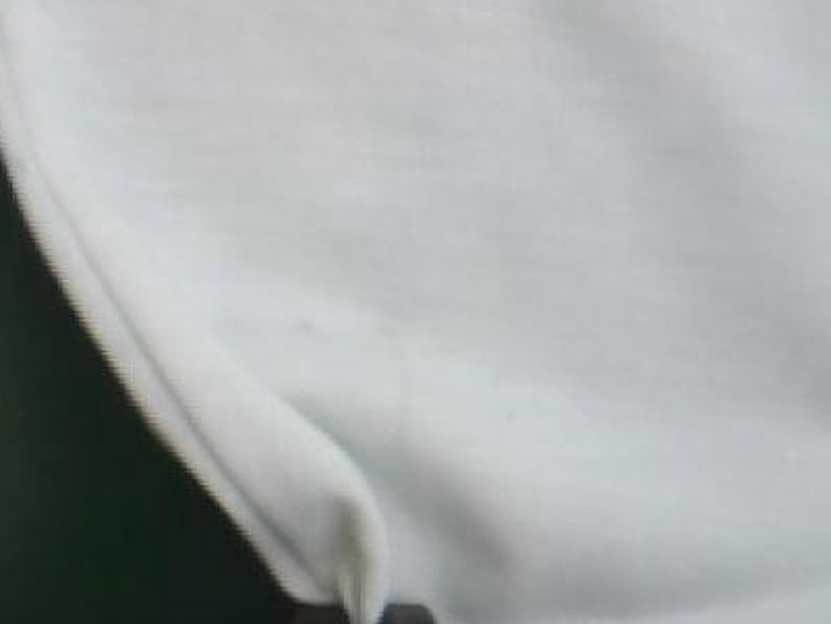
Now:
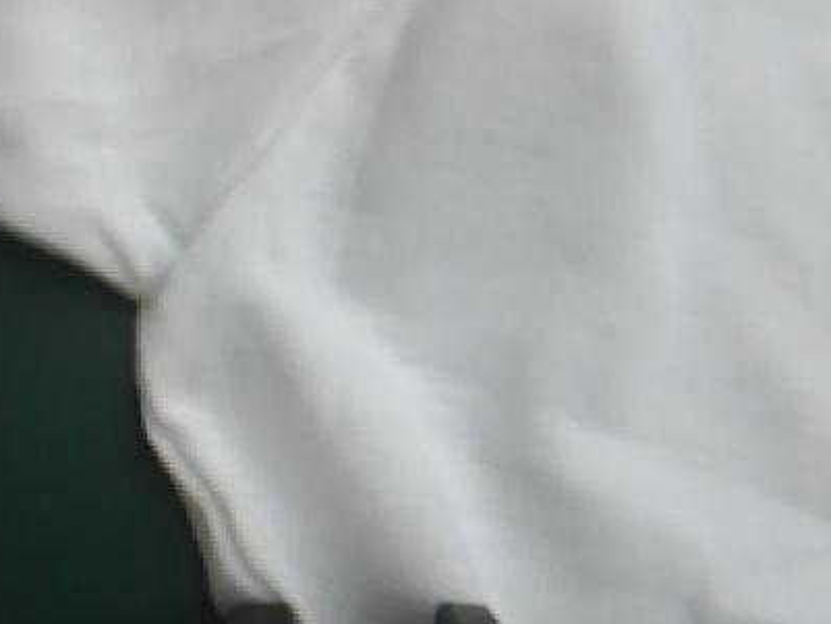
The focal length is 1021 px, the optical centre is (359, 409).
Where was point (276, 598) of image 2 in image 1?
moved
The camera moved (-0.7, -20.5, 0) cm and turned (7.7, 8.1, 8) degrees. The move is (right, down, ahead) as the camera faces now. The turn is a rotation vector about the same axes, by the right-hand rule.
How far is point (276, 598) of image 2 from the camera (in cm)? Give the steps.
Match in image 1: it moved, so can't triangulate
Estimated depth ≈ 11.7 cm
